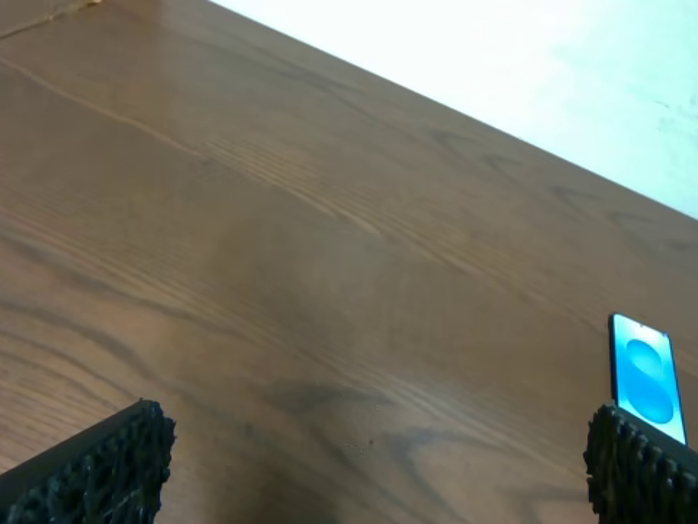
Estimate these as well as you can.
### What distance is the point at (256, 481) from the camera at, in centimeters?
~33.6 cm.

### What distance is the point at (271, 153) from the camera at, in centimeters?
~57.0 cm.

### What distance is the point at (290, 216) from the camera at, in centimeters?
~51.1 cm.

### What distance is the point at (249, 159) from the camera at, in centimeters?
~55.5 cm.

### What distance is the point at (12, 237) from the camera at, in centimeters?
~41.5 cm.

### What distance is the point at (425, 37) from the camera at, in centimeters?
~70.8 cm.

